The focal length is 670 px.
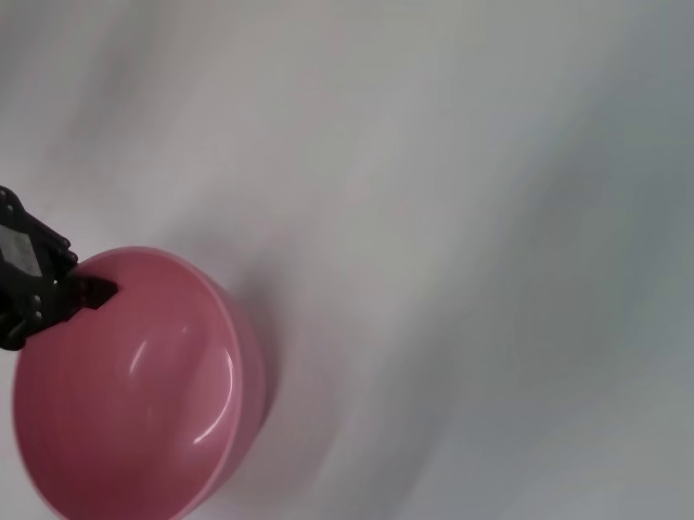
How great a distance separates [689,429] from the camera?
13.7 centimetres

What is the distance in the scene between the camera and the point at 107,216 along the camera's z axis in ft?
0.609

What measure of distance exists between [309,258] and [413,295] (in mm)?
27

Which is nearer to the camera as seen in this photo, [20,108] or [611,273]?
[611,273]

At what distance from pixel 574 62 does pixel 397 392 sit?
0.085 meters

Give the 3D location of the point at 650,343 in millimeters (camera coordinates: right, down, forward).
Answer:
(66, 19, 141)

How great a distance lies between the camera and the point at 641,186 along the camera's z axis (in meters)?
0.146

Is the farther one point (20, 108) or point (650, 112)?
point (20, 108)

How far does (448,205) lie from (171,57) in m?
0.089

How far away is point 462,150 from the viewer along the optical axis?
0.158 m

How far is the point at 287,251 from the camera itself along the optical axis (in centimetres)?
16.7

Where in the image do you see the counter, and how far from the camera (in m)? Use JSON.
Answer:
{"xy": [455, 217], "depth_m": 0.156}

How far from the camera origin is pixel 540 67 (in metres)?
0.156

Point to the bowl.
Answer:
[131,384]

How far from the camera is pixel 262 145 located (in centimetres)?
17.2

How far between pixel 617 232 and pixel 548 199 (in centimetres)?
1.6

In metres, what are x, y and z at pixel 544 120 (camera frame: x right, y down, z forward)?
(0.049, -0.030, 0.154)

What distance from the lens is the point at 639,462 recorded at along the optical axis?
0.138 m
